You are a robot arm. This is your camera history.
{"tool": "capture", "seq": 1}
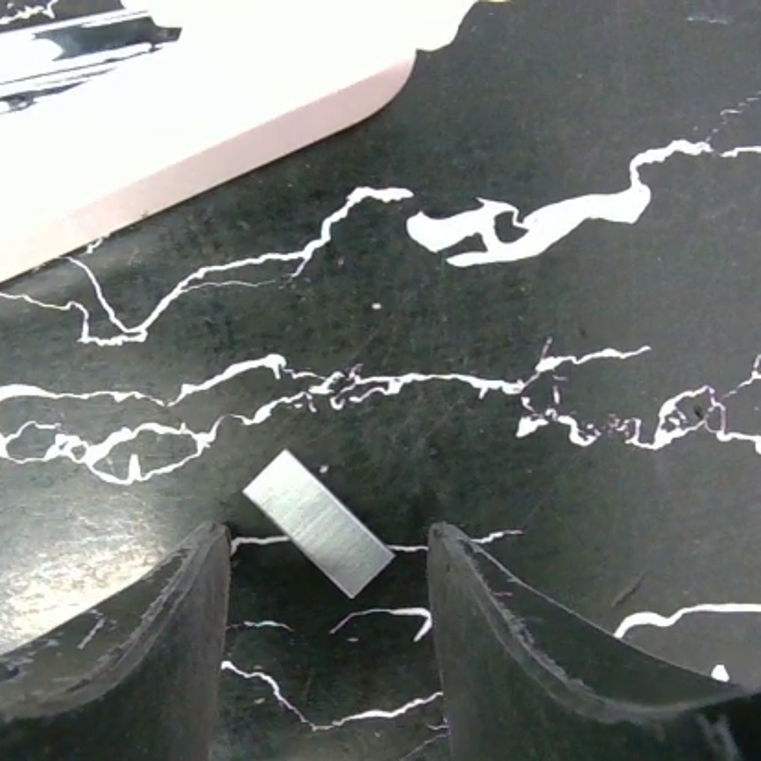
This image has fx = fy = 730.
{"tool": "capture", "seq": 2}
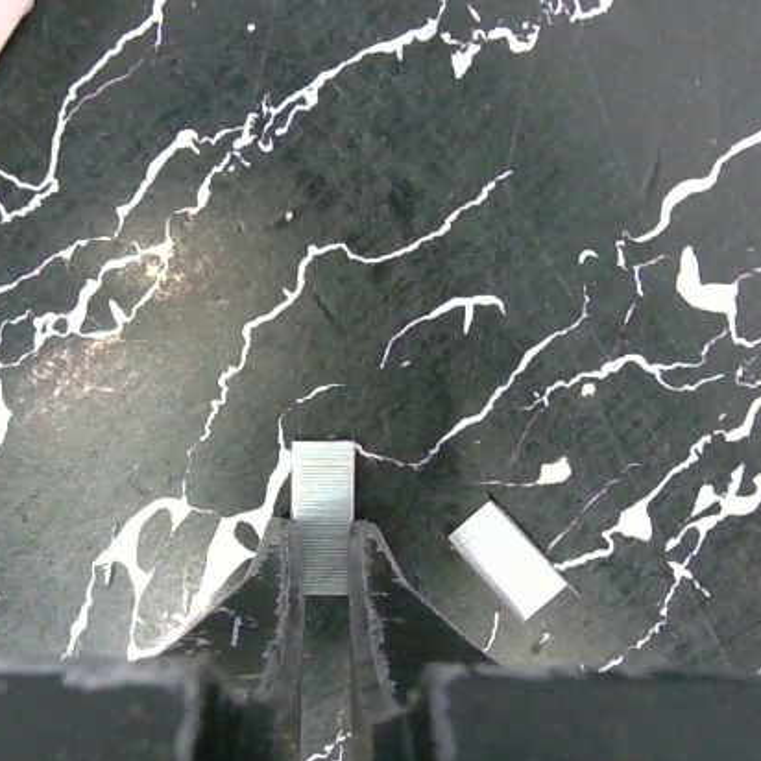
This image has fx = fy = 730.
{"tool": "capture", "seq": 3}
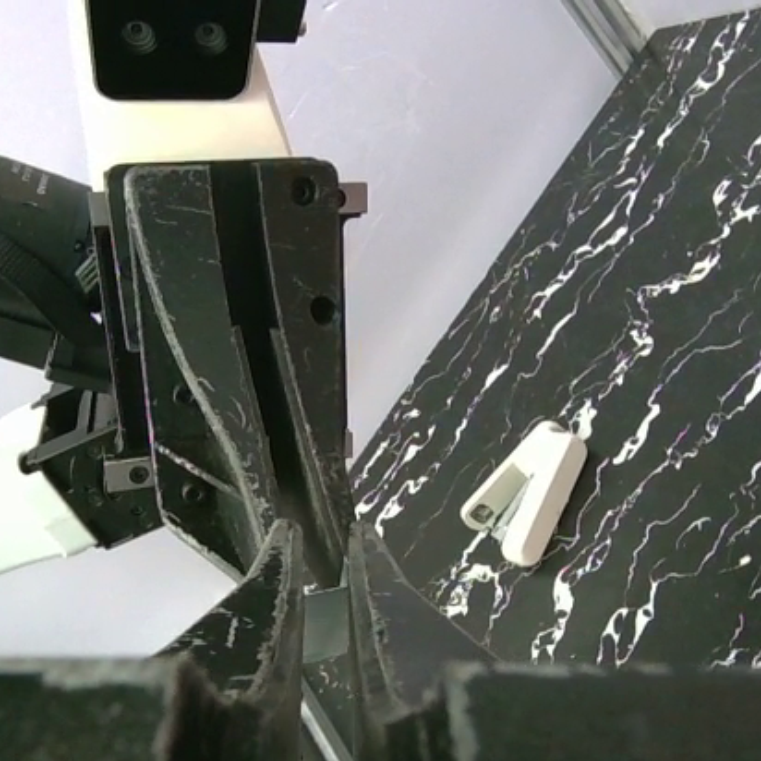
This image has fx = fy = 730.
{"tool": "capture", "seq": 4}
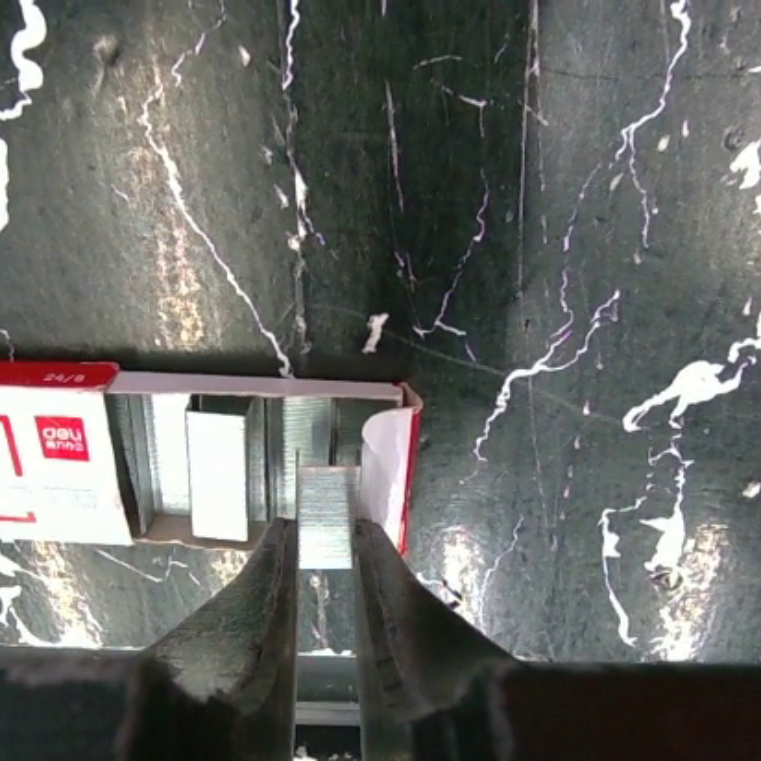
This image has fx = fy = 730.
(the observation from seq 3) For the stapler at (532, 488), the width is 6.0 cm.
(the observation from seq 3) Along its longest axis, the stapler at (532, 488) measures 10.5 cm.
